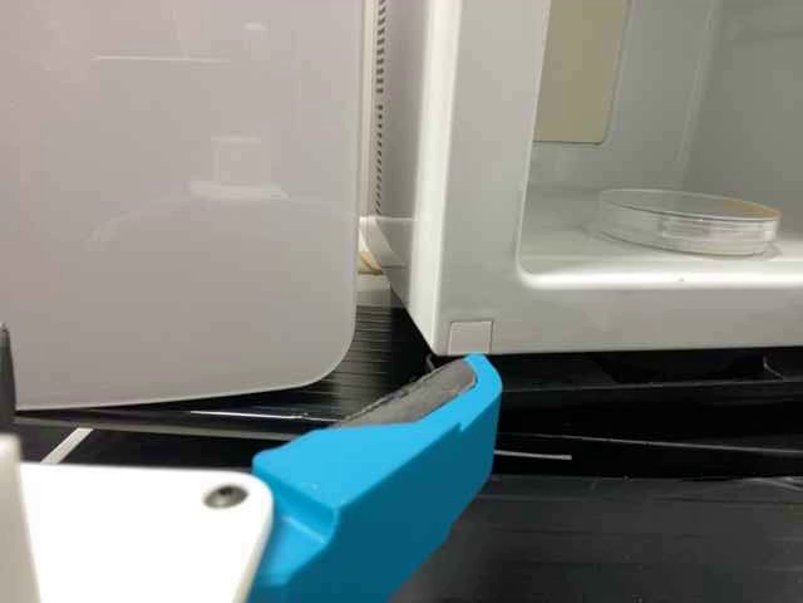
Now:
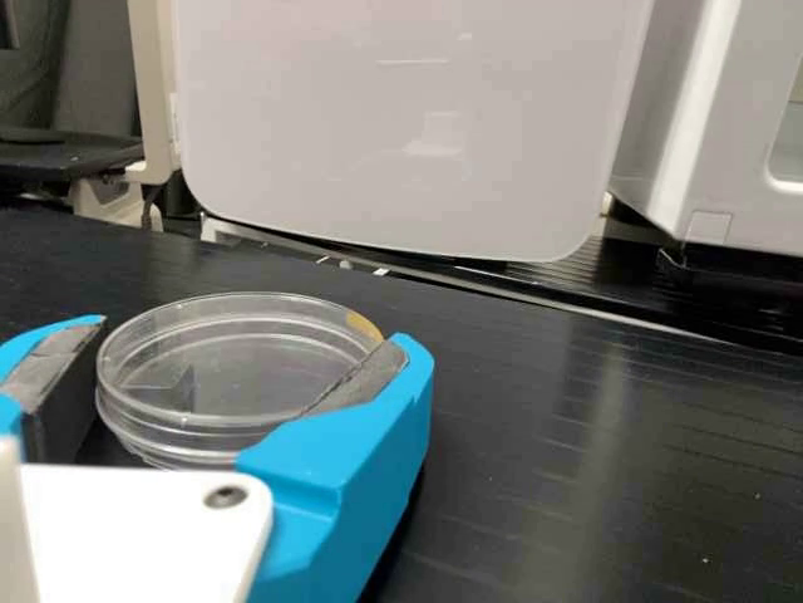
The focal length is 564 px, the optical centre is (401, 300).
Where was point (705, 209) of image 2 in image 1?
[463, 318]
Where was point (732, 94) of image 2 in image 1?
[465, 190]
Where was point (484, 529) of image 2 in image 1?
out of view
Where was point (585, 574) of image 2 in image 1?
out of view
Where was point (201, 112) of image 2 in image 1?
out of view
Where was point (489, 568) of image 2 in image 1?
out of view
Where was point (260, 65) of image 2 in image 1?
out of view
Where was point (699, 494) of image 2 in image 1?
out of view
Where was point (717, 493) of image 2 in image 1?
out of view
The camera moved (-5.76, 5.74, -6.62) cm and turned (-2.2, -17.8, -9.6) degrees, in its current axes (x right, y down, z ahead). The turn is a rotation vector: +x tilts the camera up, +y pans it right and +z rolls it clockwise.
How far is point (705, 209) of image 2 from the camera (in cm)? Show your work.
In image 1: (463, 318)
Lens distortion: small
Without the rotation = (463, 318) rotated by (2.2, 17.8, 9.6) degrees = (649, 323)
Parallax in y = 323 − 209 = 114 px
Pixels from centre = 323 − 300 = 23 px
Depth = (focal length × move down − pixels from centre × move ahead) ÷ parallax = (564 × 5.74 − 23 × (-6.62)) ÷ 114 = (3237.36 − (-152.26)) ÷ 114 = 3389.62 ÷ 114 = 29.7 cm
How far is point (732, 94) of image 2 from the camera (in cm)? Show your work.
In image 1: (465, 190)
Lens distortion: small
Without the rotation = (465, 190) rotated by (2.2, 17.8, 9.6) degrees = (678, 185)
Parallax in y = 185 − 94 = 91 px
Pixels from centre = 185 − 300 = -115 px
Depth = (focal length × move down − pixels from centre × move ahead) ÷ parallax = (564 × 5.74 − (-115) × (-6.62)) ÷ 91 = (3237.36 − 761.3) ÷ 91 = 2476.06 ÷ 91 = 27.2 cm
